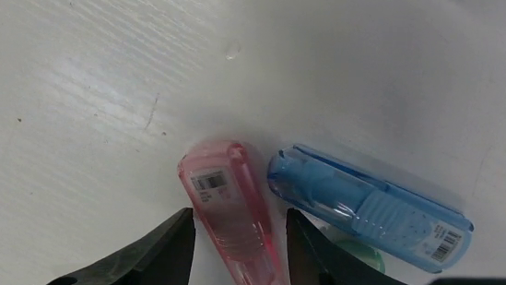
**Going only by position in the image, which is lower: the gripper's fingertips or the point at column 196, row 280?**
the point at column 196, row 280

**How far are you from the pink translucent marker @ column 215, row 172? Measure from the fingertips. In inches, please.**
1.1

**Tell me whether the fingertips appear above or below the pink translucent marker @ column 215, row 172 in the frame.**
below

